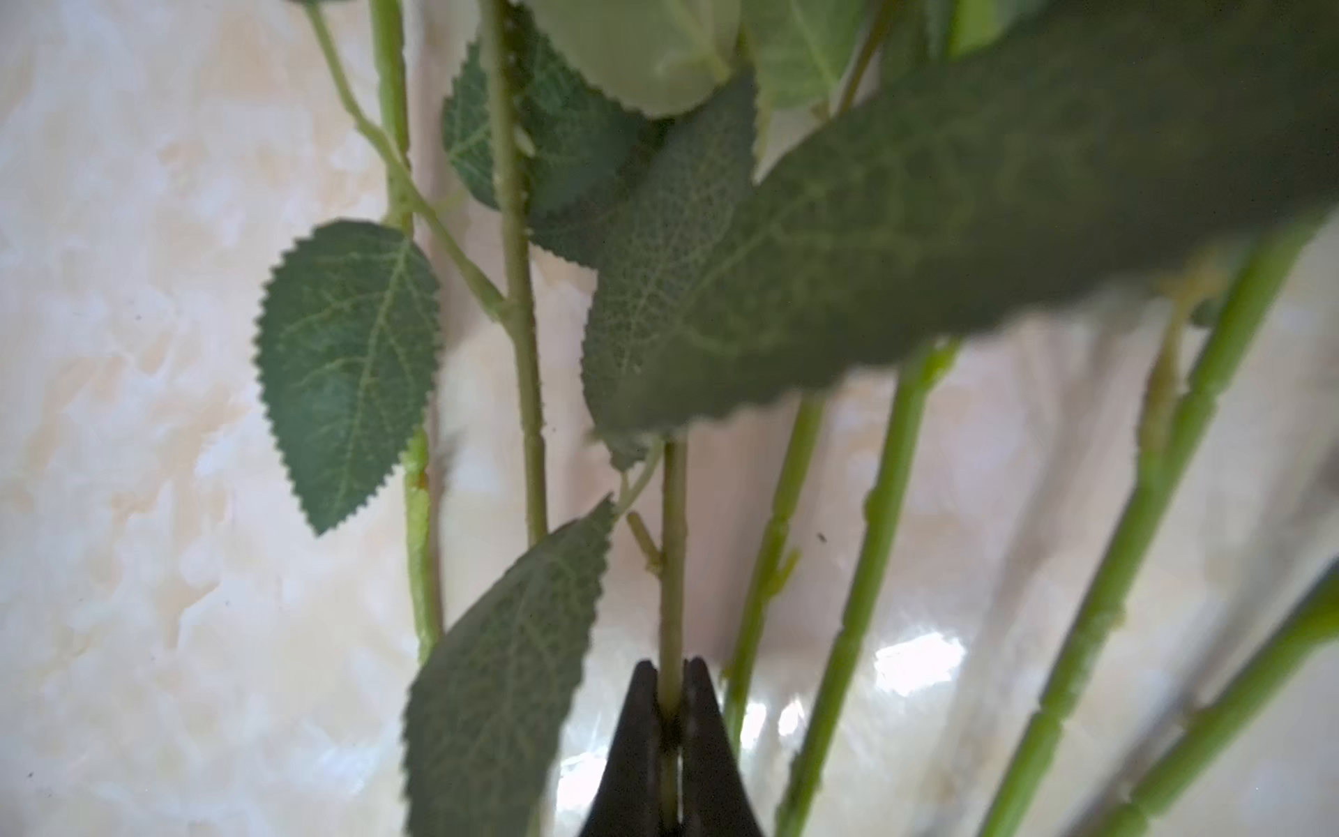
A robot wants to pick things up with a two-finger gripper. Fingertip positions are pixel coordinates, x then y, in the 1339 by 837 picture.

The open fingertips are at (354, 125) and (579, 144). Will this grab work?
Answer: No

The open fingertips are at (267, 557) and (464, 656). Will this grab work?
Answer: No

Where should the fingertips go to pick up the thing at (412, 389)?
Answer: [[383, 504], [452, 211]]

